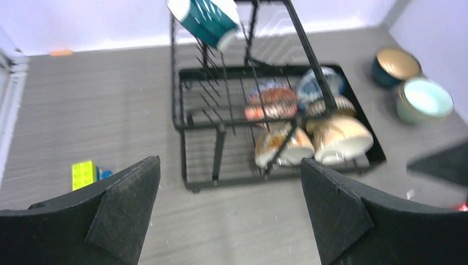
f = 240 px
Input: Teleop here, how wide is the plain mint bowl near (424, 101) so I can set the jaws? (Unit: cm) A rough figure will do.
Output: 13 cm or so.
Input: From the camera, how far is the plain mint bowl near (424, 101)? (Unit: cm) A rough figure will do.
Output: Maybe 57 cm.
